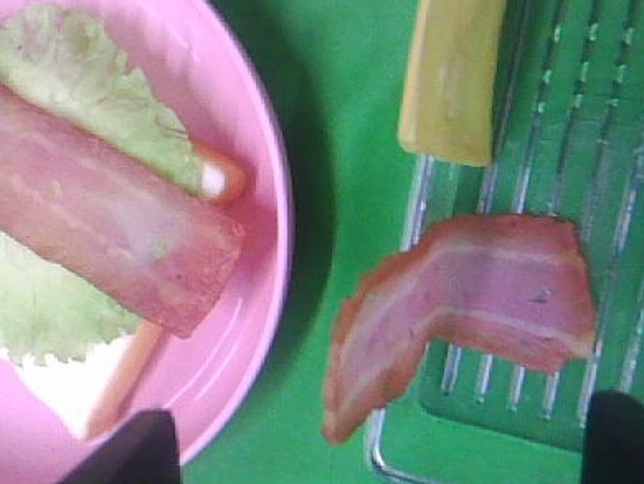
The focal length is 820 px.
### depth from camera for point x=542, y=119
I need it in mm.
I'd estimate 264 mm.

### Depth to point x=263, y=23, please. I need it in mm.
Maybe 286 mm.

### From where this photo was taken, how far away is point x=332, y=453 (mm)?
291 mm, roughly.

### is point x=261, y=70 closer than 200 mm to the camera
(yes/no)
No

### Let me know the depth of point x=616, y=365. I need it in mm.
Approximately 263 mm.

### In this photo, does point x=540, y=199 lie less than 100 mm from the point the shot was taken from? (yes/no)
No

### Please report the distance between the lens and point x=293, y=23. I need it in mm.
I'd estimate 283 mm.

